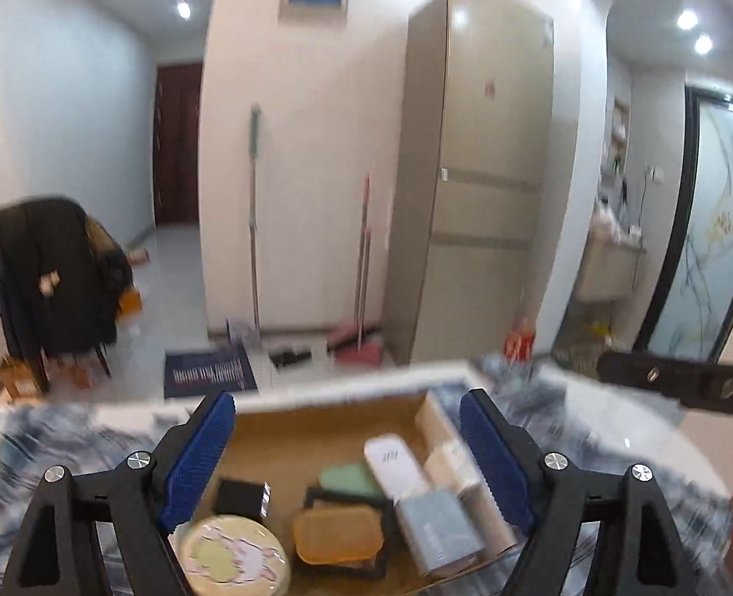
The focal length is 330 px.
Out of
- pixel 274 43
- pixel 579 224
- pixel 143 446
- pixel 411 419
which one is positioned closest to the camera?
pixel 143 446

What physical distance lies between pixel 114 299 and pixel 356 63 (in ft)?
4.94

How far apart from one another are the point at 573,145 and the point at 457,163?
2.454 ft

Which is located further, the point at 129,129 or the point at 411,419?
the point at 129,129

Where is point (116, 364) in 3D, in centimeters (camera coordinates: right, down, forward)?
(-128.0, 34.0, 132.8)

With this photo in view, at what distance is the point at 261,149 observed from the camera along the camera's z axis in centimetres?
134.8

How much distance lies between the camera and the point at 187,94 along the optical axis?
304.6cm

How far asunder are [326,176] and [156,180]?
3225 millimetres

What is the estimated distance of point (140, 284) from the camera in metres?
2.18

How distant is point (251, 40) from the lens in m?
1.11

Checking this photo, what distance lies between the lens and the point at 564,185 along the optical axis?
1.38 meters

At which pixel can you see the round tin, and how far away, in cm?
(232, 564), 14.2 cm

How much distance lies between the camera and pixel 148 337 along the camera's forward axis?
158.3 cm

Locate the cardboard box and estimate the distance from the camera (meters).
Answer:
[294, 424], 0.295 meters

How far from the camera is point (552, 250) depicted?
1515mm

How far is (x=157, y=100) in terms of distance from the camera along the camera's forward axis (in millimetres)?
2958

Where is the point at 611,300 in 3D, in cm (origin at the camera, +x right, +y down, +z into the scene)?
(202.7, 1.7, 219.3)

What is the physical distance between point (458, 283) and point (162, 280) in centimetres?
221.3
